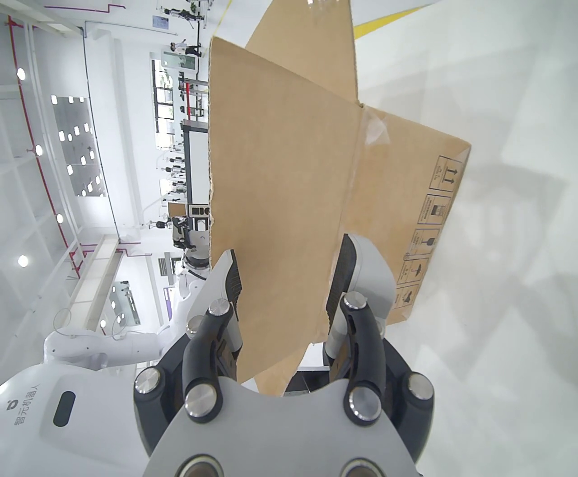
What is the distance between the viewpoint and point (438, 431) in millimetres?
272

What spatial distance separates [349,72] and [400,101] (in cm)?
21.2

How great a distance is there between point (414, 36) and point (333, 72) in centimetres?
23.1

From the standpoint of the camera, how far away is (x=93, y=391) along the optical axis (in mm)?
393

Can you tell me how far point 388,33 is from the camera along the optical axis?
327 mm

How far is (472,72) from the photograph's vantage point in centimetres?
21.8

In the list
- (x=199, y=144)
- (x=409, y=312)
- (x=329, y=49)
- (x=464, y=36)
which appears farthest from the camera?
(x=199, y=144)

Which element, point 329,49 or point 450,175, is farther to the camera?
point 450,175

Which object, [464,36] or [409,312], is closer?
[464,36]

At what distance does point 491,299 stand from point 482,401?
11.5cm

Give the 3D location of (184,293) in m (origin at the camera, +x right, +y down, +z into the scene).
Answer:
(-0.268, 0.142, 0.558)

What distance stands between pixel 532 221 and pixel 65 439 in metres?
0.674

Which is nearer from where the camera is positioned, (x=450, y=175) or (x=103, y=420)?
(x=450, y=175)

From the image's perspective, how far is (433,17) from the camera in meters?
0.253

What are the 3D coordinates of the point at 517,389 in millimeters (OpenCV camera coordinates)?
(219, 144, 196)

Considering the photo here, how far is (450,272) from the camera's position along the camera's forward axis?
25.6 cm

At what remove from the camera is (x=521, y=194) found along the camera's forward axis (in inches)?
7.51

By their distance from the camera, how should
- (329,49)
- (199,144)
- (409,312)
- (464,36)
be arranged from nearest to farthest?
(329,49), (464,36), (409,312), (199,144)

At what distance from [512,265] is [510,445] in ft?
0.603

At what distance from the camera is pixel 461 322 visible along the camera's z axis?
0.246m

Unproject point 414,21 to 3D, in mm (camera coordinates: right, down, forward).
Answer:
(173, -304, 280)

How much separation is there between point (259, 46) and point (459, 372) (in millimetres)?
453

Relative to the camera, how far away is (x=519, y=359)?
0.196 m
